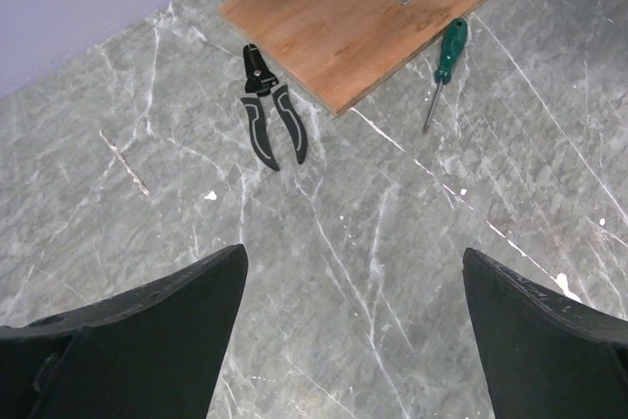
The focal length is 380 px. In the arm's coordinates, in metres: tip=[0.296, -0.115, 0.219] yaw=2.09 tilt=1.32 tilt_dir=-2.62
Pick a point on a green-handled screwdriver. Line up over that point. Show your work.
Green-handled screwdriver: pixel (455, 32)
Where the gripper would land: (364, 327)
Error right in the picture ≈ 0.105 m
Error up in the picture ≈ 0.331 m
Picture right, in the arm's axes = (cos(yaw), sin(yaw)) = (cos(2.09), sin(2.09)) = (-0.496, 0.868)
Picture up, in the arm's axes = (-sin(yaw), cos(yaw)) = (-0.868, -0.496)
Move = error right × picture right + error up × picture up = 0.105 × (-0.496, 0.868) + 0.331 × (-0.868, -0.496) = (-0.339, -0.073) m
New position = tip + move = (0.296, -0.115) + (-0.339, -0.073) = (-0.043, -0.188) m
Distance to move = √((-0.339)² + (-0.073)²) = 0.347 m
Lined up already (within 0.02 m)? 0.347 ≥ 0.02, so no
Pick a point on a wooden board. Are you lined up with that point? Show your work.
Wooden board: pixel (340, 43)
Where the gripper would land: (364, 327)
Error right in the picture ≈ -0.032 m
Error up in the picture ≈ 0.325 m
Picture right, in the arm's axes = (cos(yaw), sin(yaw)) = (cos(2.09), sin(2.09)) = (-0.496, 0.868)
Picture up, in the arm's axes = (-sin(yaw), cos(yaw)) = (-0.868, -0.496)
Move = error right × picture right + error up × picture up = -0.032 × (-0.496, 0.868) + 0.325 × (-0.868, -0.496) = (-0.266, -0.189) m
New position = tip + move = (0.296, -0.115) + (-0.266, -0.189) = (0.030, -0.304) m
Distance to move = √((-0.266)² + (-0.189)²) = 0.326 m
Lined up (within 0.02 m)? 0.326 ≥ 0.02, so no
